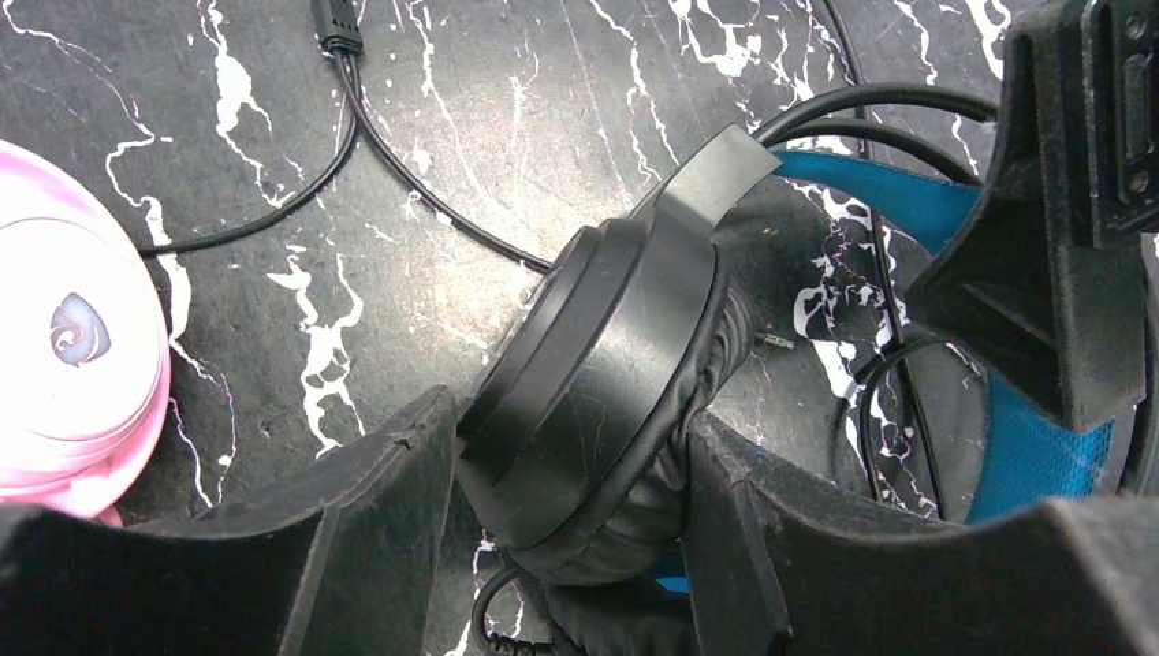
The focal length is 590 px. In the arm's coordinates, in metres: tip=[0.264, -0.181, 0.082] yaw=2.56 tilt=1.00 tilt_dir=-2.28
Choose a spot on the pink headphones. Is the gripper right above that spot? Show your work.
Pink headphones: at (82, 320)
Where the gripper would land: (559, 403)
Error right in the image ≈ -0.115 m
Error up in the image ≈ 0.019 m
Image right, in the arm's axes = (cos(yaw), sin(yaw)) = (cos(2.56), sin(2.56)) = (-0.836, 0.549)
Image up, in the arm's axes = (-sin(yaw), cos(yaw)) = (-0.549, -0.836)
Move = error right × image right + error up × image up = -0.115 × (-0.836, 0.549) + 0.019 × (-0.549, -0.836) = (0.086, -0.079) m
Target = tip + move = (0.264, -0.181) + (0.086, -0.079) = (0.350, -0.260) m
Distance to move = √(0.086² + (-0.079)²) = 0.117 m
Lined up (within 0.02 m)? 0.117 ≥ 0.02, so no
